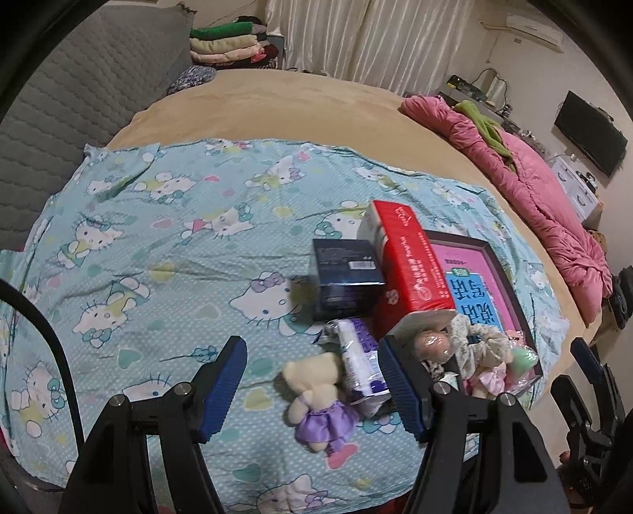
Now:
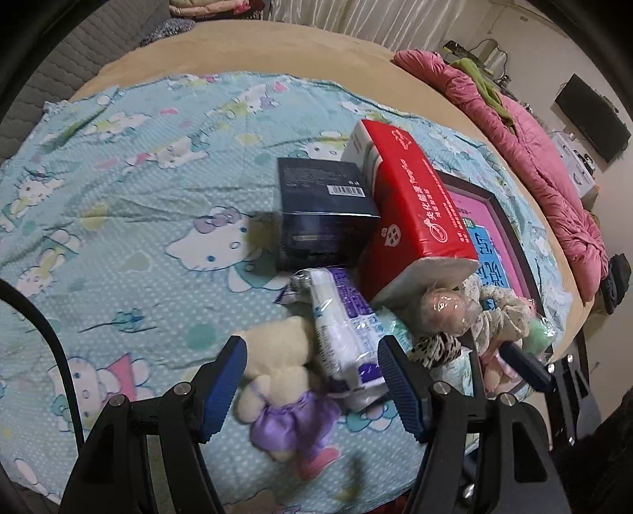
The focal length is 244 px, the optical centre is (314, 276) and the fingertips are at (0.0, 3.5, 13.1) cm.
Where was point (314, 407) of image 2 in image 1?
[341, 411]
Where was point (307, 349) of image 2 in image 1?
[336, 373]
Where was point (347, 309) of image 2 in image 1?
[363, 347]
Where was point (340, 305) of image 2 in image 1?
[358, 344]
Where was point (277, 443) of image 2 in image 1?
[316, 436]
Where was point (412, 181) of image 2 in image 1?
[408, 255]
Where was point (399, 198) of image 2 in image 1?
[397, 270]
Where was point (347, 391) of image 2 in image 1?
[362, 398]
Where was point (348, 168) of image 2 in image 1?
[363, 245]
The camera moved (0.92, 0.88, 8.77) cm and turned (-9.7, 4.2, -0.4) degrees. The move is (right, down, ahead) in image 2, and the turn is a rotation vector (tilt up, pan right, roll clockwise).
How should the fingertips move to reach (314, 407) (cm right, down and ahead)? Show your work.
Same point in image 1: (341, 411)
Lens distortion: too large to triangulate
Depth by eye ≈ 14.2 cm
Right of the camera ≈ 0.0 cm
Down from the camera ≈ 8.5 cm
From the fingertips = (right, down, depth) − fingertips = (0.0, 8.5, 14.2) − (0.0, 3.5, 13.1) = (0.0, 5.0, 1.1) cm
Between the fingers? no
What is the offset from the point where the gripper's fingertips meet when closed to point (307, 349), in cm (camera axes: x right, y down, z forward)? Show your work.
Same point in image 1: (336, 373)
Lens distortion: too large to triangulate
Depth by eye ≈ 16.0 cm
Right of the camera = (x − centre x) × depth / focal length = (307 − 314) × 16.0 / 244 = -0.5 cm
Down from the camera = (y − centre y) × depth / focal length = (349 − 276) × 16.0 / 244 = 4.8 cm
From the fingertips = (right, down, depth) − fingertips = (-0.5, 4.8, 16.0) − (0.0, 3.5, 13.1) = (-0.5, 1.3, 2.9) cm
Between the fingers? no
